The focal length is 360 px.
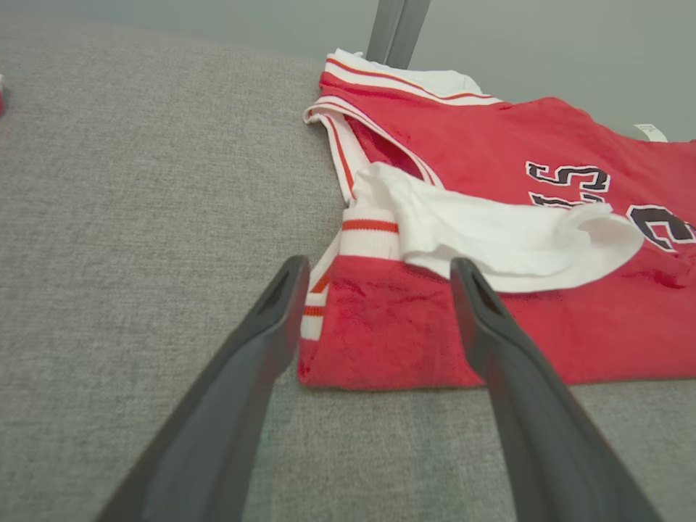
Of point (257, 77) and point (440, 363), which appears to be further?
point (257, 77)

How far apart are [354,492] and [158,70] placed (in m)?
0.25

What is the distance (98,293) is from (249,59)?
20.9 cm

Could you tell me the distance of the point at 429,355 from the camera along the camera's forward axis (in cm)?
12.9

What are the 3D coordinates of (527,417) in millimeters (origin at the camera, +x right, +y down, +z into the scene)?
(32, 28, 61)

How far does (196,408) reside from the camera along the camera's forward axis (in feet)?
0.21

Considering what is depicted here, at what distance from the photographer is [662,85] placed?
0.65m

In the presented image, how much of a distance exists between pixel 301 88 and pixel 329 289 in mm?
175

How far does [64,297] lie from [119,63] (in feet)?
0.55

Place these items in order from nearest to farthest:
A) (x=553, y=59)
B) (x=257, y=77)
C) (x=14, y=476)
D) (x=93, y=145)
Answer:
(x=14, y=476)
(x=93, y=145)
(x=257, y=77)
(x=553, y=59)

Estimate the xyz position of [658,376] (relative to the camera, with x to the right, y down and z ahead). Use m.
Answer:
(0.142, 0.053, 0.152)

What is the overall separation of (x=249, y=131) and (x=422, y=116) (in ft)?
0.39

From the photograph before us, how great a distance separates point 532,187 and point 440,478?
7.08 inches

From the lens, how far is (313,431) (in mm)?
113

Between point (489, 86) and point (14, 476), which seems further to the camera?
point (489, 86)

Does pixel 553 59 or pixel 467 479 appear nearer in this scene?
pixel 467 479

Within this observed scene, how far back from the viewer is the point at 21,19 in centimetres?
23.7

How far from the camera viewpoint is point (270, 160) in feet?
0.60

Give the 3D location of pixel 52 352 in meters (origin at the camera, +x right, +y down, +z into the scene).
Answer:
(-0.090, 0.028, 0.109)

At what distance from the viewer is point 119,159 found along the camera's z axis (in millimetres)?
161

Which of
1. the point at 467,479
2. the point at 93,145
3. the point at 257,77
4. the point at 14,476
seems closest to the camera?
the point at 14,476

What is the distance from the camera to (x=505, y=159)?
0.23m

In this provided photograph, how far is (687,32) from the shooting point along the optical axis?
0.57 m
